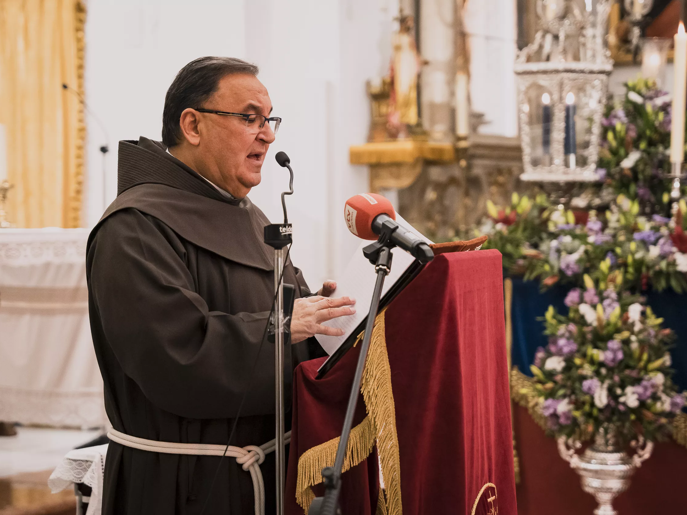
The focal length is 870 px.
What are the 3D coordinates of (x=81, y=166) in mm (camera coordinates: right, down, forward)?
(-2282, -792, 7531)

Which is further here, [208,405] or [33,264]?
[33,264]

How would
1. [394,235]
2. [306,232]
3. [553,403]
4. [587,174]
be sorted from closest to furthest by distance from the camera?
[394,235] → [553,403] → [587,174] → [306,232]

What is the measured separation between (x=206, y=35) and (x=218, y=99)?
449cm

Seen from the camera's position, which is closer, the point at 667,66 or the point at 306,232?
the point at 667,66

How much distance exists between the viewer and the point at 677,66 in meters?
3.60

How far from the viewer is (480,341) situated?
2018mm

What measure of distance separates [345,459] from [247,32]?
4.78 metres

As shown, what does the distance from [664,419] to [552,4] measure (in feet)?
7.35

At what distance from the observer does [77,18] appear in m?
7.41

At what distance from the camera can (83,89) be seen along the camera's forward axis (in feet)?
24.5

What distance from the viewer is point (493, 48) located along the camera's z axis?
18.6 ft

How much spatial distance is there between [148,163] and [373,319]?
96 cm

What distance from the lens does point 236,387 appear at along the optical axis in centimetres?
205

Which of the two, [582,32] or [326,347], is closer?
[326,347]

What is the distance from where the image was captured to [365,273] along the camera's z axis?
201 cm

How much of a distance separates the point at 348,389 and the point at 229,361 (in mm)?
311

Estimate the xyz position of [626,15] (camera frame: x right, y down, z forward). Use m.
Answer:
(1.62, -1.39, 4.96)

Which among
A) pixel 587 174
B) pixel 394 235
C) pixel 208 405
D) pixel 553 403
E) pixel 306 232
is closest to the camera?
pixel 394 235

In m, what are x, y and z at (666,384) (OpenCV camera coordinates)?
(1.34, 0.53, 3.60)

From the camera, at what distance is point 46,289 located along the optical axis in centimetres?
666

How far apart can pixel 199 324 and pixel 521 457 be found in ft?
8.54

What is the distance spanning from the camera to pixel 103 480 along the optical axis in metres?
2.39
